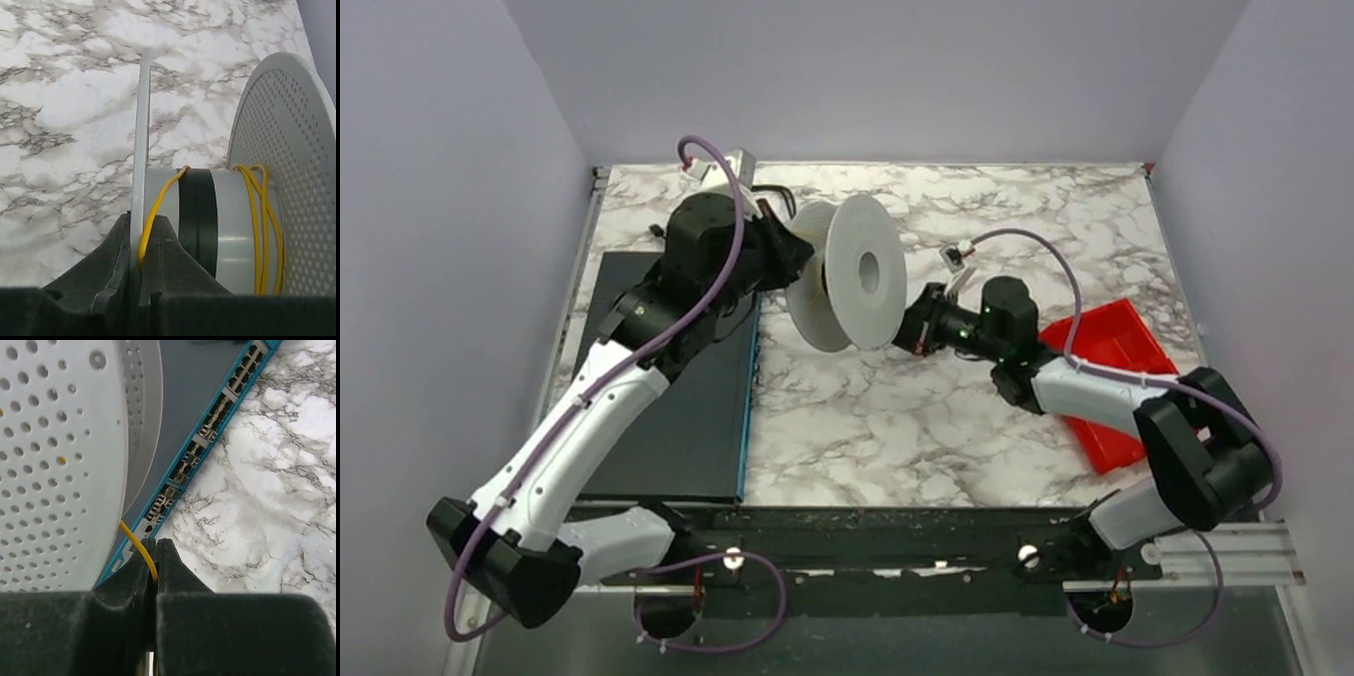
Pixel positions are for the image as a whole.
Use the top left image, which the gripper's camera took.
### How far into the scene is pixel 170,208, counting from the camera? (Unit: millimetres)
174mm

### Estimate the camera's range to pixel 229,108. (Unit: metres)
0.648m

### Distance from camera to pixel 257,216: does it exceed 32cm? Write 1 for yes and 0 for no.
0

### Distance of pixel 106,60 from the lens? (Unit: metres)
0.541m

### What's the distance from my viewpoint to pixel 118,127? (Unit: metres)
0.523m

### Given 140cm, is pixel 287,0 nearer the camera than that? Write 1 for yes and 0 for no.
1

